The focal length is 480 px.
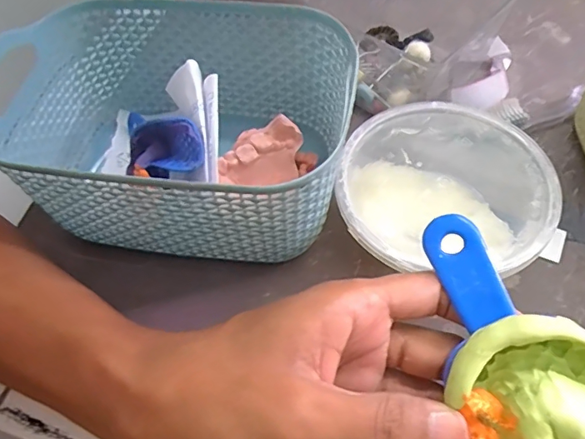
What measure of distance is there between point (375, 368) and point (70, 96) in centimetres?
22.4

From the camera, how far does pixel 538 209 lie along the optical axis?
22.9cm

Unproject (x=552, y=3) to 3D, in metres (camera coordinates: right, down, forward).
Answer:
(0.201, -0.167, 0.378)

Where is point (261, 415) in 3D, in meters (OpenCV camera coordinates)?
(-0.010, 0.062, 0.149)

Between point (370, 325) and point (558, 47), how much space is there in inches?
11.15

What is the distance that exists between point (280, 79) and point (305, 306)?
0.506ft

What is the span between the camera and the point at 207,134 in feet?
0.783

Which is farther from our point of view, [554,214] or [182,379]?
[554,214]

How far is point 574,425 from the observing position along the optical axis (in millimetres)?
148

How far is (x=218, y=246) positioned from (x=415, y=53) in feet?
0.634

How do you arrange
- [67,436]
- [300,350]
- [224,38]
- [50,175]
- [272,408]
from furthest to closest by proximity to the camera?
[224,38] → [67,436] → [50,175] → [300,350] → [272,408]

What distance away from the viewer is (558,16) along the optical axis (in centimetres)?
36.8

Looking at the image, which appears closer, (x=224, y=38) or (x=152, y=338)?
(x=152, y=338)

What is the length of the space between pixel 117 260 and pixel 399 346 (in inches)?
6.23

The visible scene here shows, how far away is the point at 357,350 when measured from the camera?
7.36 inches

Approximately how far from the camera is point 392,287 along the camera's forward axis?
18.9 cm

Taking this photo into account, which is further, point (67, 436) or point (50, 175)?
point (67, 436)

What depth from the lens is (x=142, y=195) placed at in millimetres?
198

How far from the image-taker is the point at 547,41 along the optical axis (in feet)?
1.157

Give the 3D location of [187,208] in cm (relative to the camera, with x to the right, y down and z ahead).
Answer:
(-4.5, -0.5, 20.3)

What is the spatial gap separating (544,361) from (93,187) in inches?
7.20

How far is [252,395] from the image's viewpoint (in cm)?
15.2

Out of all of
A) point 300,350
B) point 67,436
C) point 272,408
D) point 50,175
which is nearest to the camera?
point 272,408
